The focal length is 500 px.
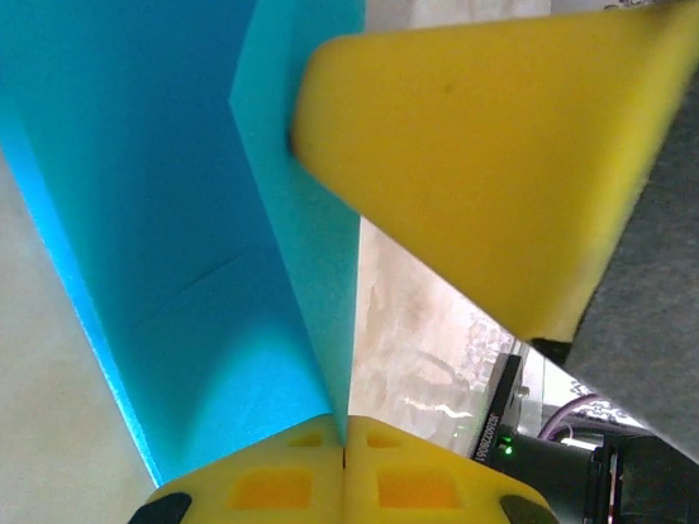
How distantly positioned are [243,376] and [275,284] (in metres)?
0.018

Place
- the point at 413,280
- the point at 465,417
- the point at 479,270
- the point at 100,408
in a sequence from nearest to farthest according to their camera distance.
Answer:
1. the point at 479,270
2. the point at 100,408
3. the point at 413,280
4. the point at 465,417

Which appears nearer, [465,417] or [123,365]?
[123,365]

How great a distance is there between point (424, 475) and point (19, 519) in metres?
0.055

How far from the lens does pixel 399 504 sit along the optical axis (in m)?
0.072

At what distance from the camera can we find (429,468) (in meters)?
0.072

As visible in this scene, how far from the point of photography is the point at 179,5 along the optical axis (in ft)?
0.220

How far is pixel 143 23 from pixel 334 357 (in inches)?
2.22

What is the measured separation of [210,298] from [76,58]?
4.2 centimetres

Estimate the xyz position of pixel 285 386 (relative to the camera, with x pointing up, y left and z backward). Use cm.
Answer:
(-2.4, 1.2, -9.5)

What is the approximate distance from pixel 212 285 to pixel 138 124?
0.096ft

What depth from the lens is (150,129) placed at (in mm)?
70

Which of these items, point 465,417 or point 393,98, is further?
point 465,417

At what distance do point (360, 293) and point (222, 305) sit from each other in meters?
0.067

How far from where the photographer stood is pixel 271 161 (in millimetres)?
62

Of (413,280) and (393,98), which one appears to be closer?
(393,98)

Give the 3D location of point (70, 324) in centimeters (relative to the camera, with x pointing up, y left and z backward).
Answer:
(-0.9, 3.9, -6.9)

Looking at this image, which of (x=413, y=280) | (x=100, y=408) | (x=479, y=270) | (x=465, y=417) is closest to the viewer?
(x=479, y=270)

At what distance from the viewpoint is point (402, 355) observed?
187 millimetres

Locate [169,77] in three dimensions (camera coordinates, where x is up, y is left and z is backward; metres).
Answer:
(0.026, 0.025, -0.069)

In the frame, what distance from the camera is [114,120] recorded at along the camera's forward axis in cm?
6.6

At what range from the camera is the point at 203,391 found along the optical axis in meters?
0.089

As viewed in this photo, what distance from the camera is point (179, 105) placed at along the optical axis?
0.071 meters
